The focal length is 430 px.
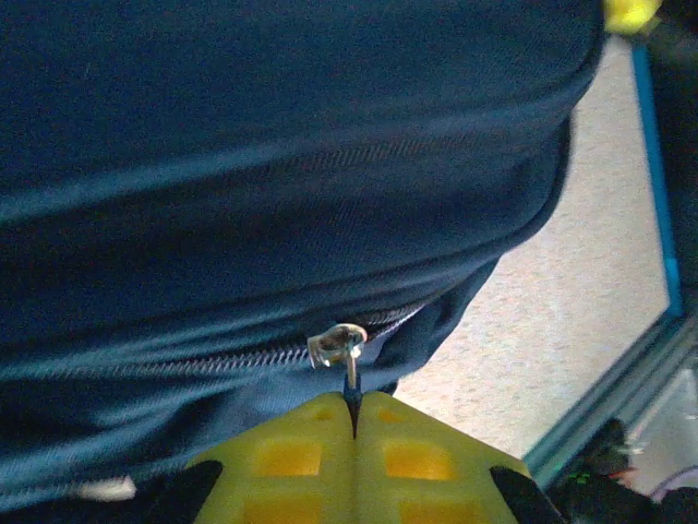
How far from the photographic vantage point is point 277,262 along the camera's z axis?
141mm

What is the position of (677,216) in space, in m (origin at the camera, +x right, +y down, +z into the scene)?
(0.422, -0.057, 0.538)

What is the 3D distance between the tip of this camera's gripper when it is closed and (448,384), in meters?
0.268

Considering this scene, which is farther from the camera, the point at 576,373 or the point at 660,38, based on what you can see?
the point at 576,373

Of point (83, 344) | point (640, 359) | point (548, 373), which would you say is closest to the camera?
point (83, 344)

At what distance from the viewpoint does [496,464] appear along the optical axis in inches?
2.46

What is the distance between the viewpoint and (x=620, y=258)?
476mm

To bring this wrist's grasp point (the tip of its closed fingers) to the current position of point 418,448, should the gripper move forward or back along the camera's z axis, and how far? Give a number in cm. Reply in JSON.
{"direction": "back", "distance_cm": 2.3}

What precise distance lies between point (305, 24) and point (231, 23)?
24mm

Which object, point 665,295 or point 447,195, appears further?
point 665,295

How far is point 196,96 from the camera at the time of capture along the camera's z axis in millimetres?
132

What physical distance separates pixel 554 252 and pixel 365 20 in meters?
0.336

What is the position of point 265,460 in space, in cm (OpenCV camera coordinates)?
(-1.4, 3.3, 7.0)

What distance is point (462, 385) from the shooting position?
34.9 cm

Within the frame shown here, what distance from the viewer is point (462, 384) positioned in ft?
1.145

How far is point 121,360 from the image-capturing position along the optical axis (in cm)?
13.4

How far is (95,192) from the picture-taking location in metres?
0.121

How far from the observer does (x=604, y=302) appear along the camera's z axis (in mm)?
463

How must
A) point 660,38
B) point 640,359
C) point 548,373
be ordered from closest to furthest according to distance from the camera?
point 660,38, point 548,373, point 640,359

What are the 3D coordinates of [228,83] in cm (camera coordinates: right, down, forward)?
(-3.8, -5.6, 13.4)

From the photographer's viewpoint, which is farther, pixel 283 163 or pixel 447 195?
pixel 447 195

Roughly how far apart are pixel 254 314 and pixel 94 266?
51 millimetres

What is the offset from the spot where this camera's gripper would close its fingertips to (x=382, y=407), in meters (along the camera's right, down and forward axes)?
(0.005, -0.006, -0.012)

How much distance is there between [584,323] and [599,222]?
0.109 metres

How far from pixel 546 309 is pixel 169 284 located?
0.371 metres

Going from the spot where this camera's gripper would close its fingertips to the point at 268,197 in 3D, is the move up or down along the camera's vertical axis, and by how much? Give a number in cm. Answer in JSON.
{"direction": "up", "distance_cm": 5.5}

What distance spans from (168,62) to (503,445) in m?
0.391
